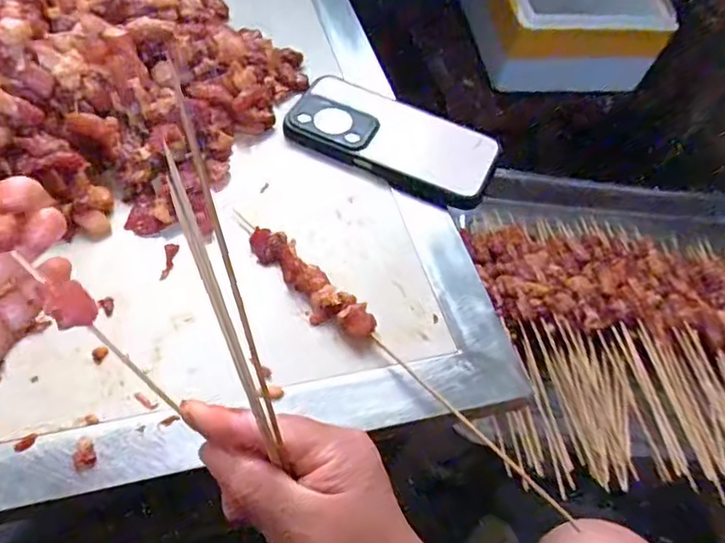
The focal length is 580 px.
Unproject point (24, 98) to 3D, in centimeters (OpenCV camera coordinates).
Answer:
(-23.5, -12.0, 38.5)

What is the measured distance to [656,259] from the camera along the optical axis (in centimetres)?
69.5

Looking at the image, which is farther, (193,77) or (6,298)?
(193,77)

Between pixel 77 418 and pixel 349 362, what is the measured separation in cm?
16.5

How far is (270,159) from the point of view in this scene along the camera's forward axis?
462 mm

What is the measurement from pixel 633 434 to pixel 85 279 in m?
0.483

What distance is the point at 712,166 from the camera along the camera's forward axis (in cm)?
74.0

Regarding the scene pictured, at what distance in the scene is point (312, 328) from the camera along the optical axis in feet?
1.249

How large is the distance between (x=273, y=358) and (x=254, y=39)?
12.23 inches

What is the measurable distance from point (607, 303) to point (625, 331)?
1.29 inches

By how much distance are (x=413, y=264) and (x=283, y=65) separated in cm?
22.1

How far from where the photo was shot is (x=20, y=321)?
255mm

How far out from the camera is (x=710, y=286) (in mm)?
671

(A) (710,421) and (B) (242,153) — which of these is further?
(A) (710,421)

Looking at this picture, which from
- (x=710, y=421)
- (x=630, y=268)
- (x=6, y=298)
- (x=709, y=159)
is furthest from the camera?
(x=709, y=159)

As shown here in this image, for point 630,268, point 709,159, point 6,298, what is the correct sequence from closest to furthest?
point 6,298, point 630,268, point 709,159

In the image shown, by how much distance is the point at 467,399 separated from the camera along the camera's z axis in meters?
0.369

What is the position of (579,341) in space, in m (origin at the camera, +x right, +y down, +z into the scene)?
(0.213, 0.069, 0.600)

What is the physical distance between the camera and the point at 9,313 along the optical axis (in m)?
0.252

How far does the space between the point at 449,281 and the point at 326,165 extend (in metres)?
0.137

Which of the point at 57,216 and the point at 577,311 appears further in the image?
the point at 577,311

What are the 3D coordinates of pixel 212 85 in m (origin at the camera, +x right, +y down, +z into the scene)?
(-0.120, -0.149, 0.455)

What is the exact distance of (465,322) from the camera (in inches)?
15.74
